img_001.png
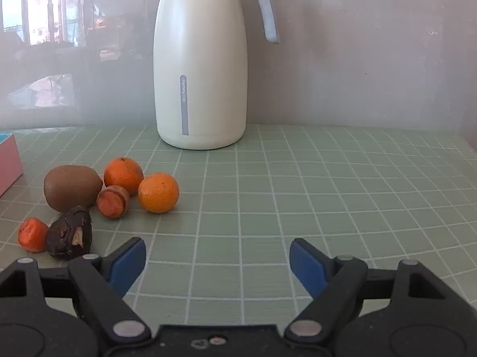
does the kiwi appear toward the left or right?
Left.
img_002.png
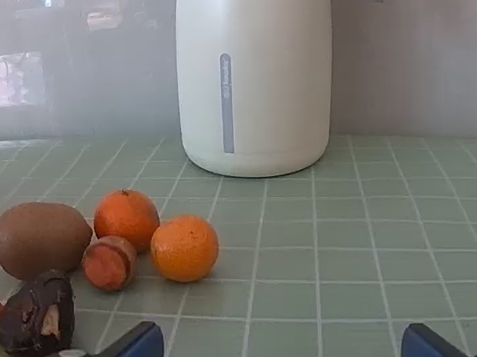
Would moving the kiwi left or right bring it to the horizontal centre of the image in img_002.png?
Right.
